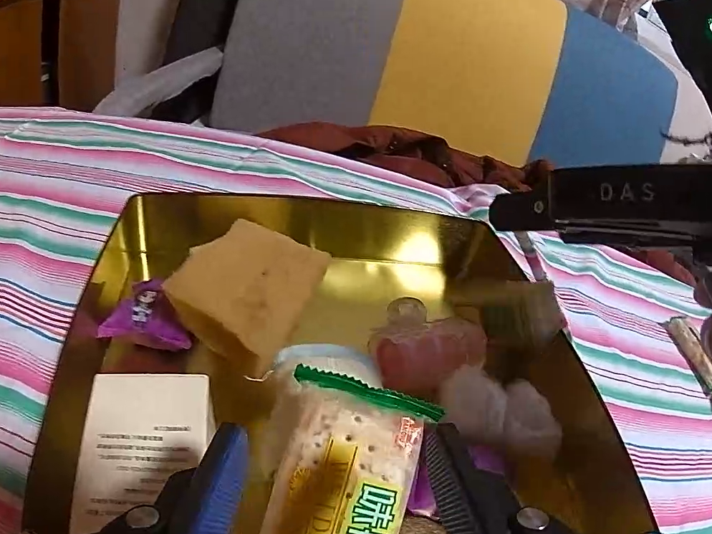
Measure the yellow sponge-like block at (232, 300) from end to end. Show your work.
True size ~ 7.2 cm
Opposite edges: (204, 345), (278, 232)
Apparent size = sqrt((278 - 204)**2 + (345 - 232)**2) = 135 px
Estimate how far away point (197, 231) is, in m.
0.300
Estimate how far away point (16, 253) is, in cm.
27.4
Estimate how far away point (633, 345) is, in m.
0.358
